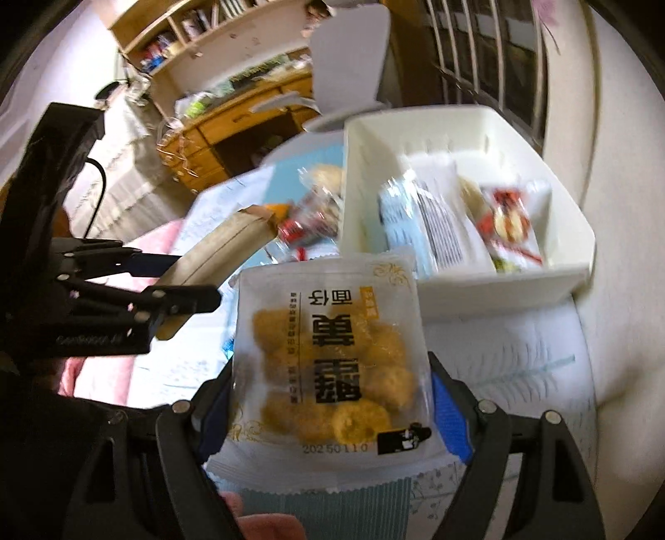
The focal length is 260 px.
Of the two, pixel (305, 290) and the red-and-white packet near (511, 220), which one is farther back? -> The red-and-white packet near (511, 220)
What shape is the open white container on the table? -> Rectangular with rounded corners
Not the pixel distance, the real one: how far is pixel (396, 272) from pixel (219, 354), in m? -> 0.274 m
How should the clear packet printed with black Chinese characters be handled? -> Grip it gently to avoid crushing the contents
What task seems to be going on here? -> Sorting packaged snacks, probably into a bin
